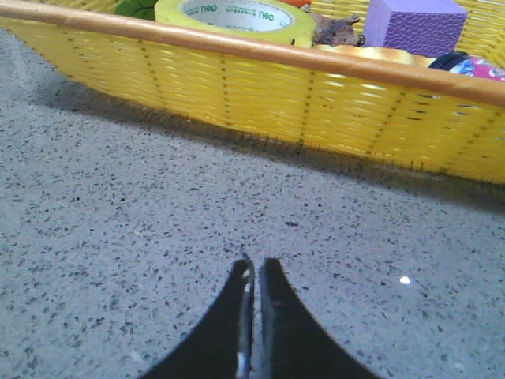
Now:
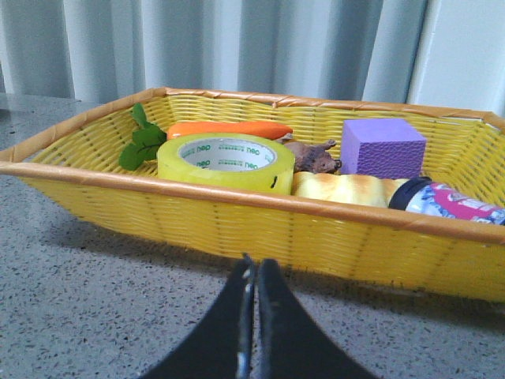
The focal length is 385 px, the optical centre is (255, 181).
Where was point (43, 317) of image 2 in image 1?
[32, 174]
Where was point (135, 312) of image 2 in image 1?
[133, 175]
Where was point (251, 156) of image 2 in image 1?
[264, 22]
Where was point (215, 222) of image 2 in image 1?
[222, 84]
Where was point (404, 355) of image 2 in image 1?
[418, 233]
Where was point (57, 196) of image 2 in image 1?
[40, 46]
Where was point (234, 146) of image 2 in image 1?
[245, 9]
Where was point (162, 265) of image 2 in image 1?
[162, 134]
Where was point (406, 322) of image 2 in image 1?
[422, 203]
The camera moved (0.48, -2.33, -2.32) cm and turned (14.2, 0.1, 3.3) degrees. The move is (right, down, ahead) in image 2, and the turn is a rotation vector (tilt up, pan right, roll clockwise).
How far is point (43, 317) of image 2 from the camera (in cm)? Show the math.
Match in image 1: (32, 174)
Lens distortion: small
Without the rotation = (32, 174) rotated by (-14.2, -0.1, -3.3) degrees = (27, 285)
Disparity in y = 285 - 317 = -32 px
Pixels from centre = 285 - 181 = 104 px
Depth = (focal length * move down - pixels from centre * move ahead) / disparity = (385 * (-2.33) - 104 * (-2.32)) / (-32) = (-897.05 - (-241.28)) / (-32) = -655.77 / (-32) = 20.5 cm
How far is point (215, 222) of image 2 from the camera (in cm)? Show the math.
Match in image 1: (222, 84)
Lens distortion: small
Without the rotation = (222, 84) rotated by (-14.2, -0.1, -3.3) degrees = (220, 183)
Disparity in y = 183 - 222 = -39 px
Pixels from centre = 183 - 181 = 2 px
Depth = (focal length * move down - pixels from centre * move ahead) / disparity = (385 * (-2.33) - 2 * (-2.32)) / (-39) = (-897.05 - (-4.64)) / (-39) = -892.41 / (-39) = 22.9 cm
